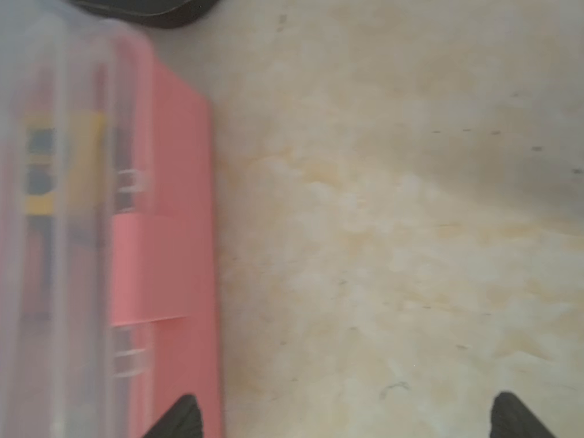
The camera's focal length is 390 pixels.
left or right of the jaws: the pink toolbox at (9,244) left
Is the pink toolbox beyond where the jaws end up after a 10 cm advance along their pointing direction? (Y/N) N
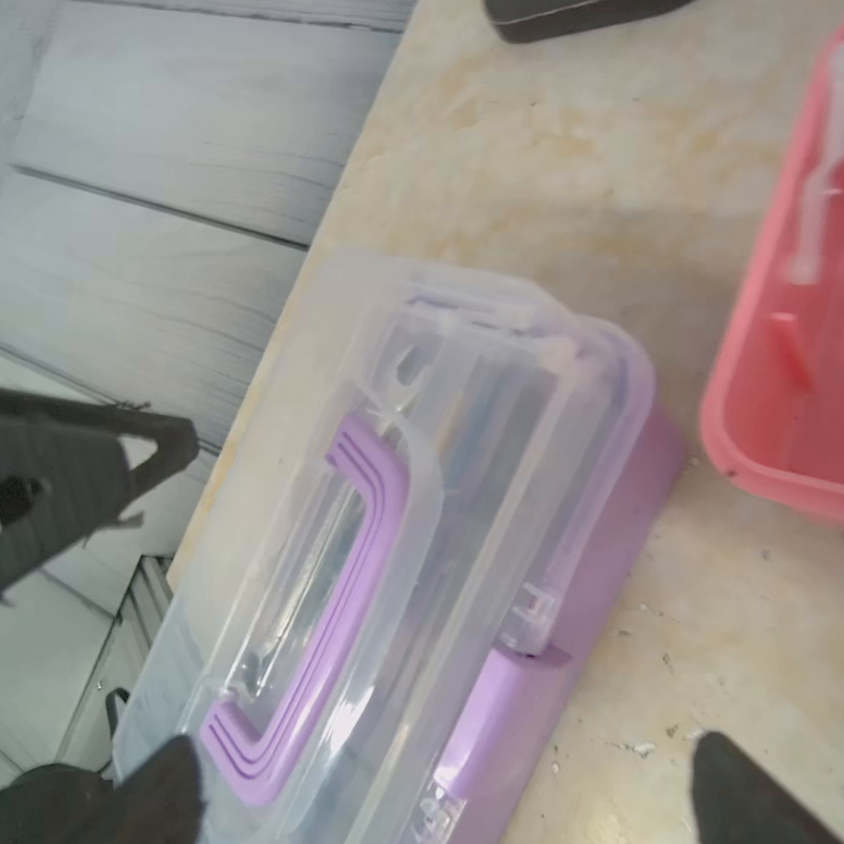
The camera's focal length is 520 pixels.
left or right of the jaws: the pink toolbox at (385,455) left
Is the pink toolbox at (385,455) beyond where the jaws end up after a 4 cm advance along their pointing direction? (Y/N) Y
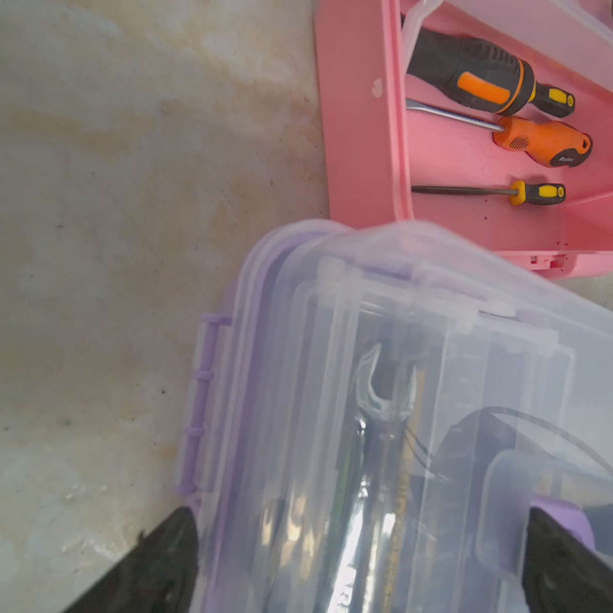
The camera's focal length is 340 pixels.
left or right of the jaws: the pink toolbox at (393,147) right
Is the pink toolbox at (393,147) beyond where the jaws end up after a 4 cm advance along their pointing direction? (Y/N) Y
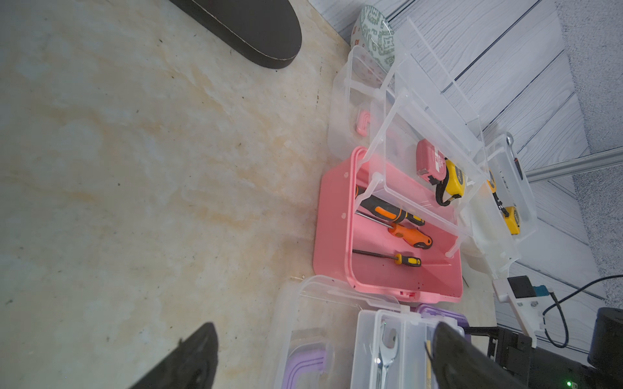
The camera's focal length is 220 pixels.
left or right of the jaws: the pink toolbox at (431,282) right
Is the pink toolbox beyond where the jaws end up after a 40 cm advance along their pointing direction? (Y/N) N
